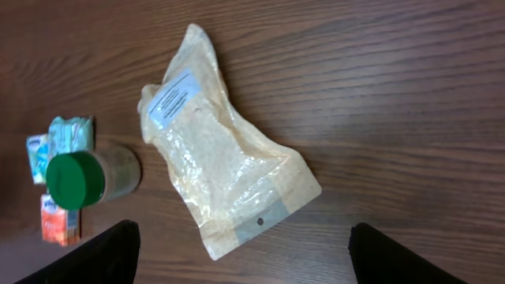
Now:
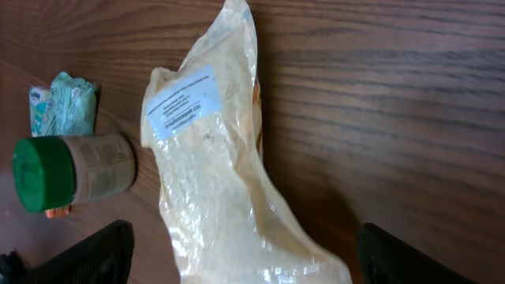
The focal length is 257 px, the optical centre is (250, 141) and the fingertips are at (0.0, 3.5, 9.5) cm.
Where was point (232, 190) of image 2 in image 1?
[220, 138]
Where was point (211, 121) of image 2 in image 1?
[197, 98]
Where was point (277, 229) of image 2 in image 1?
[254, 148]
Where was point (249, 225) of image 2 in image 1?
[237, 152]
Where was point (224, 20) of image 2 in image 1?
[188, 41]
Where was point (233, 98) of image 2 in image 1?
[206, 82]
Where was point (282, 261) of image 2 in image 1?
[263, 166]
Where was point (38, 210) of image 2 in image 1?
[79, 205]
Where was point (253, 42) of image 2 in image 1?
[210, 48]
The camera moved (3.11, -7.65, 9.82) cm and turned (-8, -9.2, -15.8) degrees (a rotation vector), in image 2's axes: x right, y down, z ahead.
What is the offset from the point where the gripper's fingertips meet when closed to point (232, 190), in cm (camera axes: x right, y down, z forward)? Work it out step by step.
Match in image 1: (220, 138)
Lens distortion: small
Without the rotation = (220, 138) rotated by (8, 9.2, 15.8) degrees = (268, 100)
Disparity in y = 100 - 190 = -90 px
Pixels from centre = 100 - 141 = -41 px
Depth = (focal length * move down - pixels from centre * move ahead) / disparity = (257 * (-7.65) - (-41) * 9.82) / (-90) = (-1966.05 - (-402.62)) / (-90) = -1563.43 / (-90) = 17.4 cm
Right of the camera = (x - centre x) * depth / focal length = (232 - 250) * 17.4 / 257 = -1.2 cm
Down from the camera = (y - centre y) * depth / focal length = (190 - 141) * 17.4 / 257 = 3.3 cm
Offset = (right, down, depth) - fingertips = (-1.2, 3.3, 17.4) - (0.0, 3.5, 9.5) = (-1.2, -0.2, 7.9) cm
Would the fingertips close on that exact spot? no
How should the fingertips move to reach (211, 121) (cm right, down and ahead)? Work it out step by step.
Match in image 1: (197, 98)
Lens distortion: small
Without the rotation = (197, 98) rotated by (8, 9.2, 15.8) degrees = (256, 54)
Disparity in y = 54 - 121 = -67 px
Pixels from centre = 54 - 141 = -87 px
Depth = (focal length * move down - pixels from centre * move ahead) / disparity = (257 * (-7.65) - (-87) * 9.82) / (-67) = (-1966.05 - (-854.34)) / (-67) = -1111.71 / (-67) = 16.6 cm
Right of the camera = (x - centre x) * depth / focal length = (211 - 250) * 16.6 / 257 = -2.5 cm
Down from the camera = (y - centre y) * depth / focal length = (121 - 141) * 16.6 / 257 = -1.3 cm
Offset = (right, down, depth) - fingertips = (-2.5, -1.3, 16.6) - (0.0, 3.5, 9.5) = (-2.5, -4.8, 7.1) cm
Would the fingertips close on that exact spot? no
